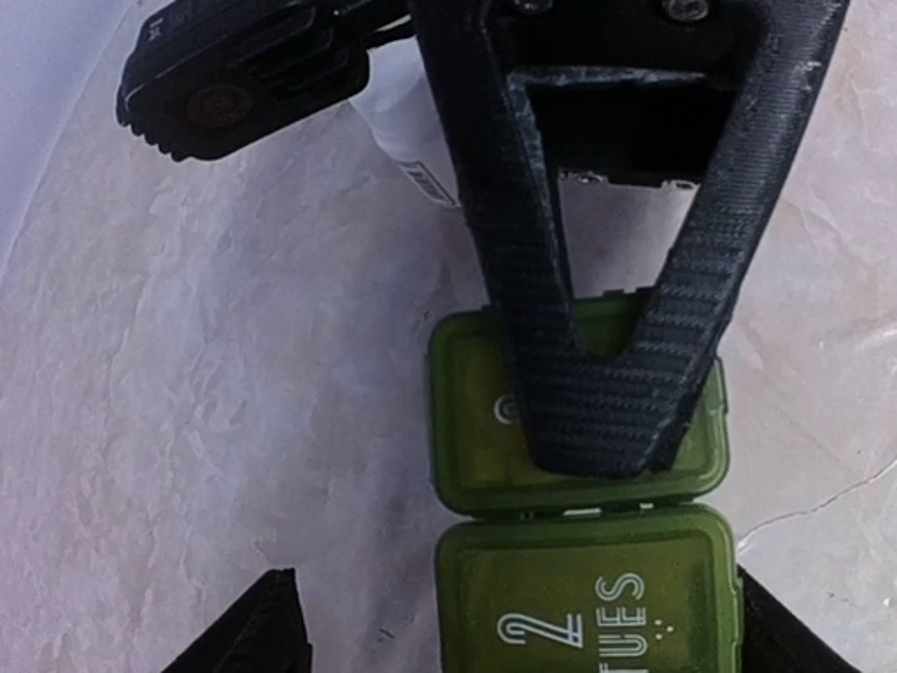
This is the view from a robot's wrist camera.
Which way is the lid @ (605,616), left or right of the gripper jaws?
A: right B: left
A
